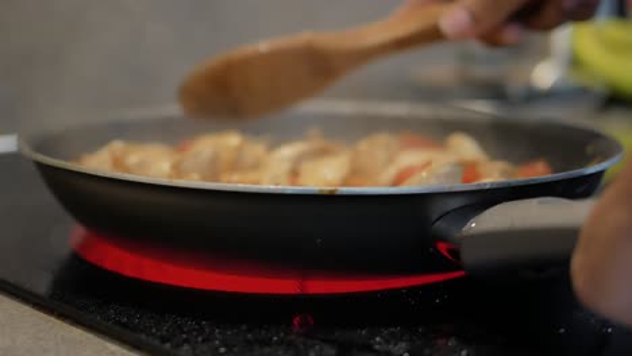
Give the true size of the red heating element along its longest axis.
Approximately 7.3 inches
How far is the red heating element near x=228, y=271 located from the frying pan near x=340, y=211?
Approximately 2.7 inches
